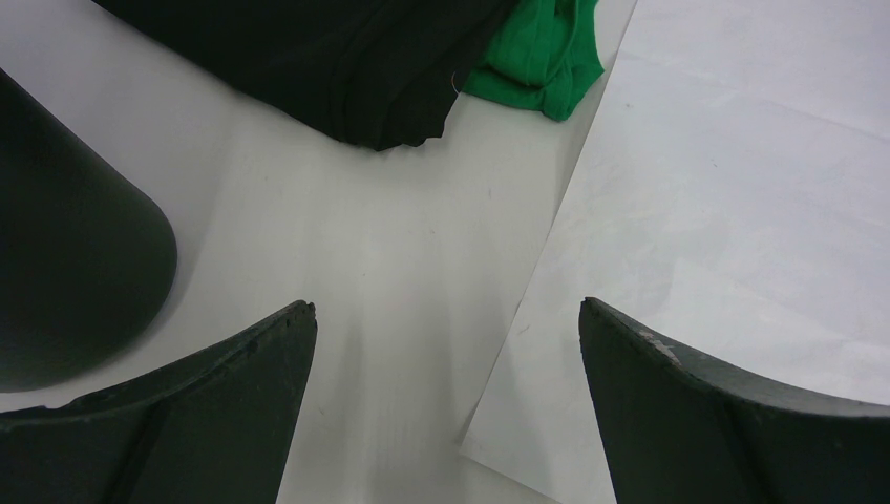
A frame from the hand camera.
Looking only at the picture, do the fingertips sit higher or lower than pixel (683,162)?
The fingertips are lower in the picture.

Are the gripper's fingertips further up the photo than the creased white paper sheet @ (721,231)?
No.

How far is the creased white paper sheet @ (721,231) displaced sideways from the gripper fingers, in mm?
138mm right, approximately.

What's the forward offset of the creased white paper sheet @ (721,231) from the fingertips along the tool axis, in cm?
About 7.1cm along the axis.

